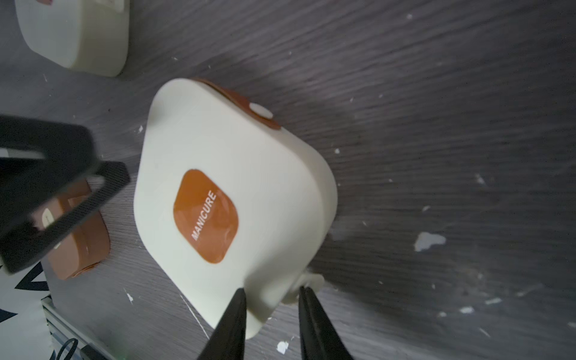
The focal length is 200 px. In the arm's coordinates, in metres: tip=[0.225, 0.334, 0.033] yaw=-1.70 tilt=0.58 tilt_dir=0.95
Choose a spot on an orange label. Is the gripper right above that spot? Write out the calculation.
Orange label: pixel (205, 210)
Where the gripper would land: (301, 270)
Gap right in the image ≈ -0.034 m
Gap up in the image ≈ 0.038 m
Image right, in the arm's axes = (cos(yaw), sin(yaw)) = (cos(-1.70), sin(-1.70)) = (-0.129, -0.992)
Image up, in the arm's axes = (-sin(yaw), cos(yaw)) = (0.992, -0.129)
Move = gap right × image right + gap up × image up = -0.034 × (-0.129, -0.992) + 0.038 × (0.992, -0.129) = (0.042, 0.029) m
Goal = tip + move = (0.225, 0.334) + (0.042, 0.029) = (0.267, 0.363) m
Length of the move = √(0.042² + 0.029²) = 0.051 m
Lined up (within 0.02 m)? 0.051 ≥ 0.02, so no
